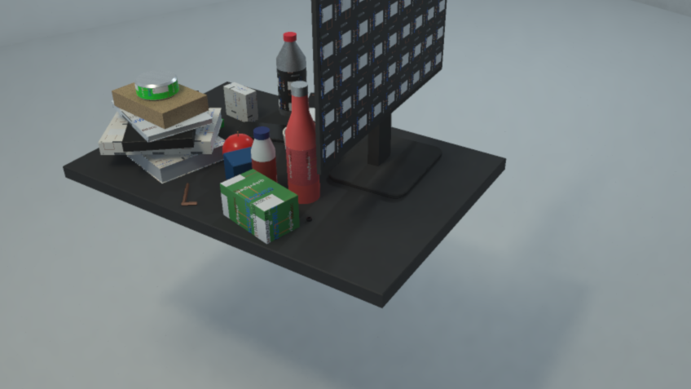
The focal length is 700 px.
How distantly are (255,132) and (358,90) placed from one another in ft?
0.685

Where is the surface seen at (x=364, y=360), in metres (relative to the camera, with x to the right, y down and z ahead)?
(0.049, 0.429, 1.817)

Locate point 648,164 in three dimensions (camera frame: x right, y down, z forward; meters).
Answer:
(1.143, -0.114, 2.656)

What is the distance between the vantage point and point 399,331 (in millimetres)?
1907

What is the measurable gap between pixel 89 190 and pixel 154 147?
4.176 ft

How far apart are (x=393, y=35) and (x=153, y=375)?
3.469 feet

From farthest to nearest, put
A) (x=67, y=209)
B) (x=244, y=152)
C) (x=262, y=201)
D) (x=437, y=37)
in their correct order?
(x=67, y=209) > (x=437, y=37) > (x=244, y=152) > (x=262, y=201)

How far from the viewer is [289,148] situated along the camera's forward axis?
1.280 metres

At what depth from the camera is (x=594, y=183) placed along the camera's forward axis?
2545mm

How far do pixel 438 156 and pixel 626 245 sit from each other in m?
1.057

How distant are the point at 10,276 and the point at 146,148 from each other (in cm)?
101.9

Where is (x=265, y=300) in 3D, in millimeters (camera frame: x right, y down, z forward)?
(-230, 303, 2018)

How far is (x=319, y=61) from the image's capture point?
109.1 cm

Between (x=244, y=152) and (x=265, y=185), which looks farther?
(x=244, y=152)

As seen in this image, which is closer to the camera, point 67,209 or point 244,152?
point 244,152

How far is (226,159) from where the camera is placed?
1.374 metres

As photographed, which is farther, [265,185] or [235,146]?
[235,146]

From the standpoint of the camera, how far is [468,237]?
2.268 metres

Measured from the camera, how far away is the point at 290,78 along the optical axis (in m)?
1.596

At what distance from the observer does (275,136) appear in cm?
154.9

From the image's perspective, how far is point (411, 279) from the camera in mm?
2093

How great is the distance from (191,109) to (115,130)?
0.571 feet

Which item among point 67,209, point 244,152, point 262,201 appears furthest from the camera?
point 67,209
